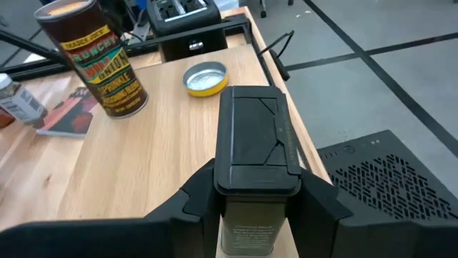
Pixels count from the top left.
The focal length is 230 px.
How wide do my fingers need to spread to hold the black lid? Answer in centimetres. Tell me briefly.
About 2.7 cm, judging by the image.
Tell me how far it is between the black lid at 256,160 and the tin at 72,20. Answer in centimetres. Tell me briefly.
Straight line: 19.2 cm.
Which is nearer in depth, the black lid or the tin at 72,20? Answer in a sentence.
That's the black lid.
